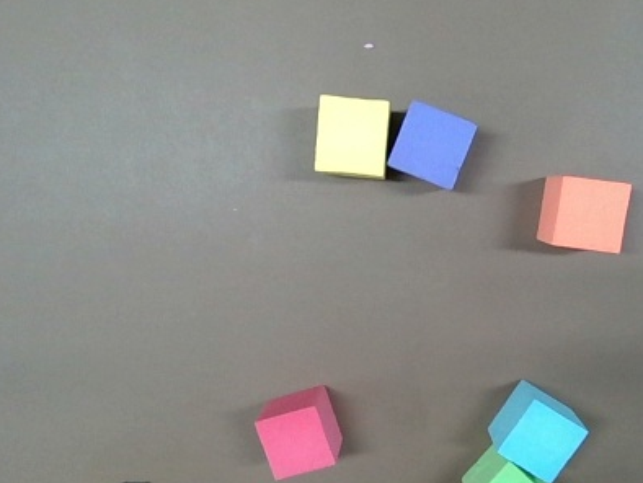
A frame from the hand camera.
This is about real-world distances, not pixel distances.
Operator: distance point [616, 33] and point [578, 465]
Robot: 0.417 m
Operator: Guess how far point [232, 46] is from the lens.
Robot: 0.611 m
Operator: How far off is point [371, 268] from point [101, 467]?
Robot: 0.348 m
Operator: Range to point [616, 33]?
Robot: 0.567 m
